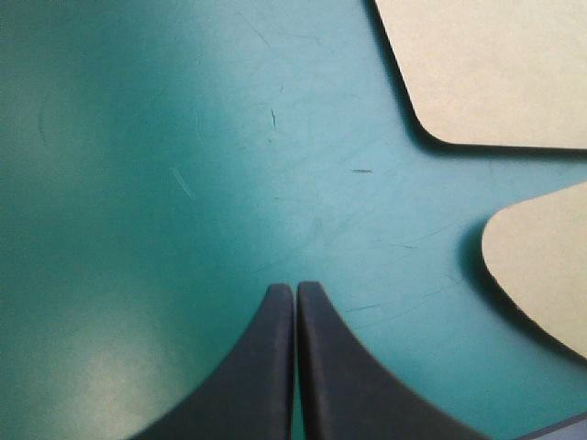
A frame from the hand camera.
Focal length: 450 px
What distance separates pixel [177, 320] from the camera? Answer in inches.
7.8
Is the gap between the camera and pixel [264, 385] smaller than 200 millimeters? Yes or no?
Yes
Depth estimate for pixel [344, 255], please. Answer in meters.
0.205
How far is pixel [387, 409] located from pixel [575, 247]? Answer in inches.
7.1
